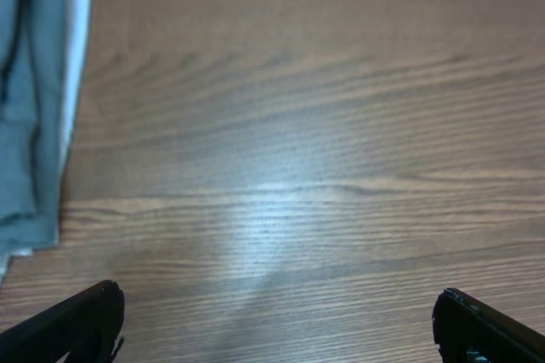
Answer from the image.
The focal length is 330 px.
1. Find: distance between gripper tips and the grey cloth seen at (8, 29). Answer in centimeters. A rough figure will do. Number only.
23
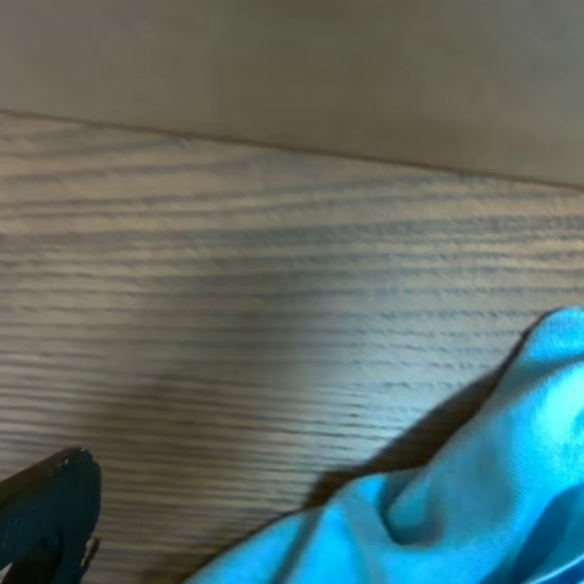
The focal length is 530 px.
2. Find: distance between gripper tips and the blue fabric seen at (477, 518). Answer in centimeters. A rough figure will do. Number only.
7
